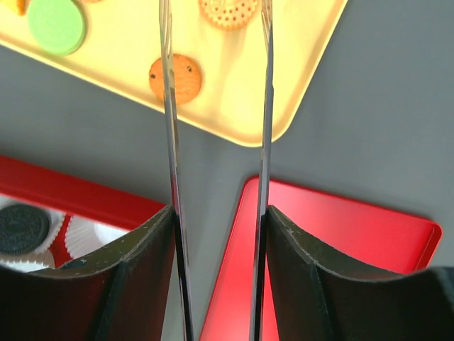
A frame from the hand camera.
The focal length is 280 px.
If the arm was aimed at the green cookie @ <55, 20> but stopped at the orange cookie @ <228, 14>, on which side of its target did it miss, left or right?

right

Turning the camera which way, right or left, would fail to move the yellow tray @ <118, 51> toward the centre of the frame?

right

Which arrow key, right or left, moves a cursor on this image from the green cookie @ <55, 20> toward the orange cookie @ <228, 14>?

right

Would the horizontal pixel coordinate of the centre be larger than that of the yellow tray @ <118, 51>?

yes

